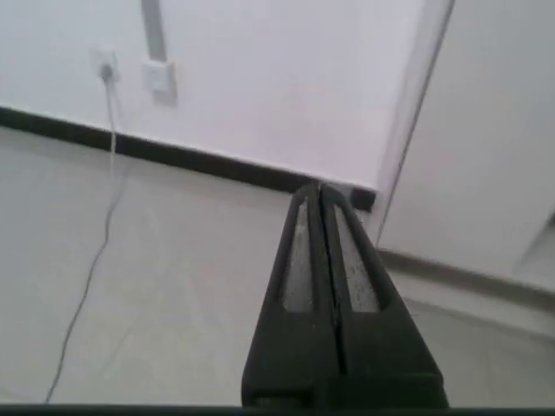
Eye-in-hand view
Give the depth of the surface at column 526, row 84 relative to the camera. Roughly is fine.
approximately 42 centimeters
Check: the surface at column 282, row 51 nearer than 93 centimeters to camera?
yep
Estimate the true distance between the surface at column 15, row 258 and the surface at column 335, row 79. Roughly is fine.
approximately 72 centimeters
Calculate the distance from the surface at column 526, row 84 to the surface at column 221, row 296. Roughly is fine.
approximately 57 centimeters
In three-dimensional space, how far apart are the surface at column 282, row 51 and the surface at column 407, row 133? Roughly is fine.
approximately 33 centimeters
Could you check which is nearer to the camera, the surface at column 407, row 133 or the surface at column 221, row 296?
the surface at column 407, row 133
